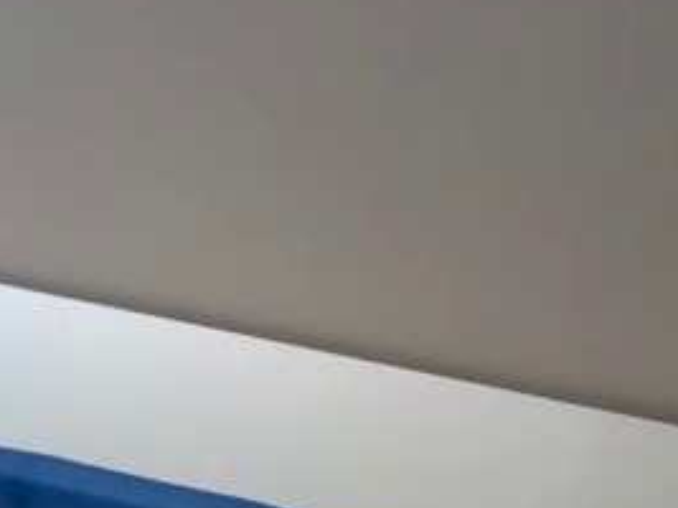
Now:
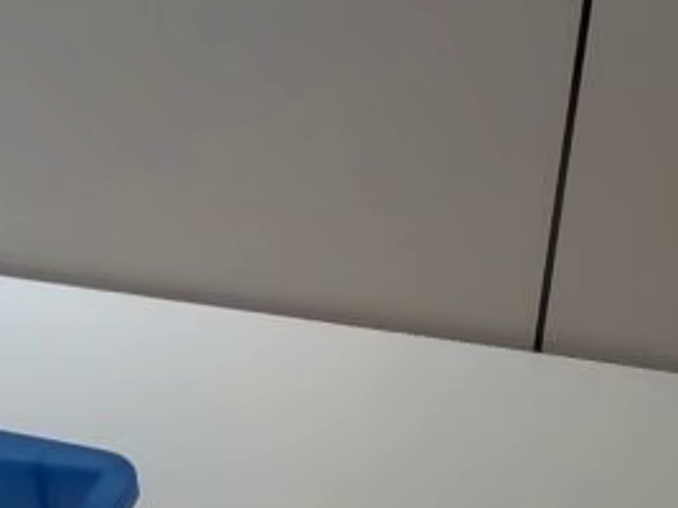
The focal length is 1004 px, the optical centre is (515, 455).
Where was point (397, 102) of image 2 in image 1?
[635, 192]
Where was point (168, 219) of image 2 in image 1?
[402, 292]
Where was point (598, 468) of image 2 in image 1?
out of view
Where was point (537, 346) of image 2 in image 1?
out of view
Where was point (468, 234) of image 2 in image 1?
out of view
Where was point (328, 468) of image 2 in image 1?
out of view
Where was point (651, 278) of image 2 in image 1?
out of view
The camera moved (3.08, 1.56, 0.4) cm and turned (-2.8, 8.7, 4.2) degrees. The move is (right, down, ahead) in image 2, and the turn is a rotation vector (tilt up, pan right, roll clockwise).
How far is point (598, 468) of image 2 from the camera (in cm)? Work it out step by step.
Match in image 1: out of view, so can't triangulate
Estimated depth ≈ 45.0 cm
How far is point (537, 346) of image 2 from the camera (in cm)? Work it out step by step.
Match in image 1: out of view, so can't triangulate
Estimated depth ≈ 54.5 cm
